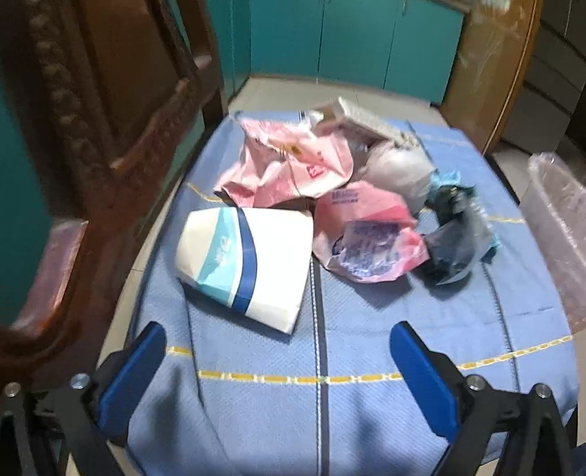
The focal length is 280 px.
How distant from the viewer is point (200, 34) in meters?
0.325

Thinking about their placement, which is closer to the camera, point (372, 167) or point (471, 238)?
point (471, 238)

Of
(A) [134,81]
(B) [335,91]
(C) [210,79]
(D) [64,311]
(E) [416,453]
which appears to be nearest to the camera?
(D) [64,311]

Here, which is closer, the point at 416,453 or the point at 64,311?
the point at 64,311

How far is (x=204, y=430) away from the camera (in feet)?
0.445

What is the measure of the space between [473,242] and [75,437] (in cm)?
24.9

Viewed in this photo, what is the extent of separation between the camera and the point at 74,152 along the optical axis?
0.353 ft

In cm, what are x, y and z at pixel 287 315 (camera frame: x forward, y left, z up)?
(18.2, 0.4, -5.2)

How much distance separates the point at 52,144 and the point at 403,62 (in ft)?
6.082

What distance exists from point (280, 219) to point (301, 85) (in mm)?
1683

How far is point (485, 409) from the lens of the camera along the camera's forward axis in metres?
0.052

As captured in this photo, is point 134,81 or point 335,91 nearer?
point 134,81

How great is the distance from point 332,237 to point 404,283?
0.077 meters

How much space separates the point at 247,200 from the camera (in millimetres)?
253

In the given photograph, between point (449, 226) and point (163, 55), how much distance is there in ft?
1.034

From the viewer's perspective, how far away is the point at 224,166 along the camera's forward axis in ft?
1.015

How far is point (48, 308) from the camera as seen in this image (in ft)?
0.288

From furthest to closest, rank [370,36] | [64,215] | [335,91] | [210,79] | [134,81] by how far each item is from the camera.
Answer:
[335,91] > [370,36] > [210,79] > [134,81] > [64,215]

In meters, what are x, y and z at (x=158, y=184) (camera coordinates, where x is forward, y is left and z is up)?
(0.197, 0.104, 0.043)

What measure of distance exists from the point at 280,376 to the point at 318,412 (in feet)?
0.123

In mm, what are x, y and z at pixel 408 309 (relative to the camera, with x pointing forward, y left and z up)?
(211, -96, -58)

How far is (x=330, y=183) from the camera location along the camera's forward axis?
21.6 centimetres

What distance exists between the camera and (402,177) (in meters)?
0.225
